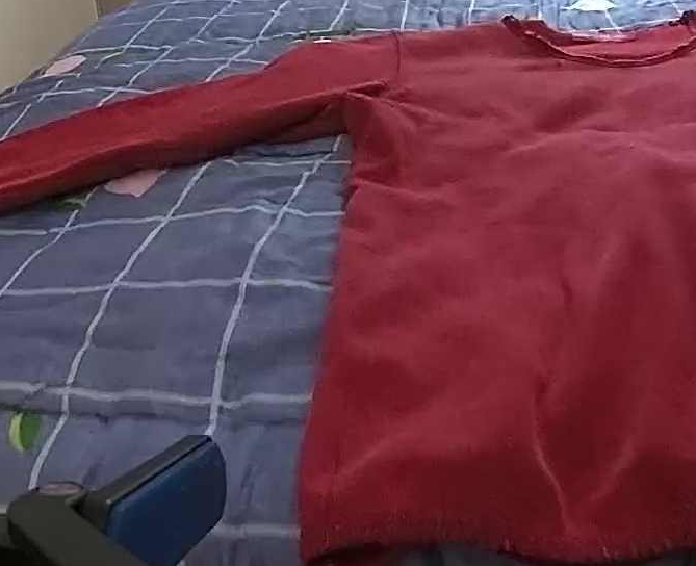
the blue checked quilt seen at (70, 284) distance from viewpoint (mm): 370
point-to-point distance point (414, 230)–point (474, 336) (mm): 89
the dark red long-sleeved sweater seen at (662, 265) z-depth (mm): 306
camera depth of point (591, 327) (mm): 291
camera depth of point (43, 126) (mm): 523
